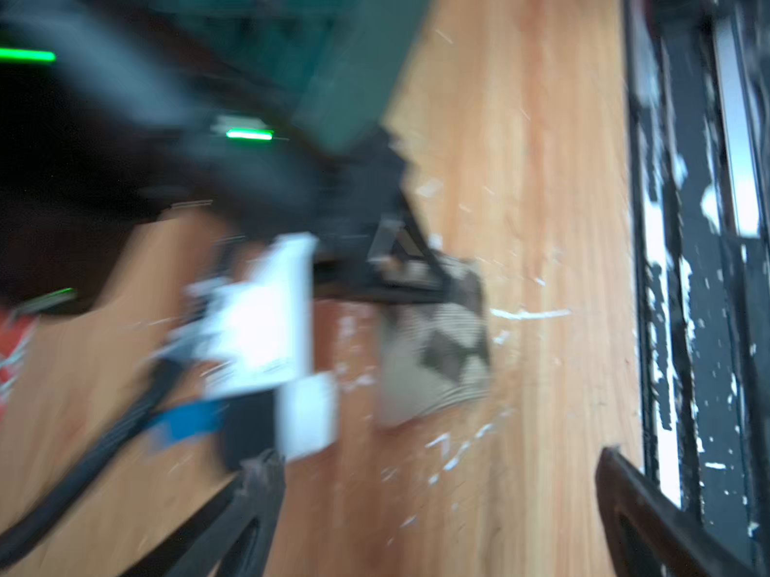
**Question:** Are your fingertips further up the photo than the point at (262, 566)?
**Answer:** Yes.

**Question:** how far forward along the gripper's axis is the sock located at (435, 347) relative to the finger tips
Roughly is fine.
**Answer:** Around 5 in forward.

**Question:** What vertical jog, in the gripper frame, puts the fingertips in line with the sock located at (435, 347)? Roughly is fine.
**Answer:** It's 2 in down in the gripper's frame.

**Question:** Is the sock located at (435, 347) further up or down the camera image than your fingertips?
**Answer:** The sock located at (435, 347) is further up in the camera image.

